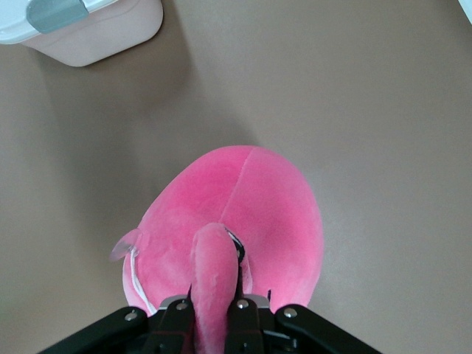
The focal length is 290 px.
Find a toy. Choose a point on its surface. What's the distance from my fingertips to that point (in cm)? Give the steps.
Where the fingertips would meet: at (219, 282), depth ≈ 16.4 cm
Toy: at (243, 195), depth ≈ 19.0 cm
Forward = object depth - fingertip depth = 19.0 - 16.4 = 2.6 cm
Right of the fingertips ≈ 1.5 cm
Down from the fingertips ≈ -4.9 cm
Straight-line distance = sqrt(forward^2 + right^2 + down^2) = sqrt(2.6^2 + 1.5^2 + (-4.9)^2) = 5.7 cm
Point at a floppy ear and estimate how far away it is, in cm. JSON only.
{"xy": [128, 241], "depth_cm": 19.0}
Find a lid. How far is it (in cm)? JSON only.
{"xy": [25, 18], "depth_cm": 33.0}
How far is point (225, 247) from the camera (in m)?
0.137
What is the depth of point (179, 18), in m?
0.471
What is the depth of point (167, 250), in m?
0.171
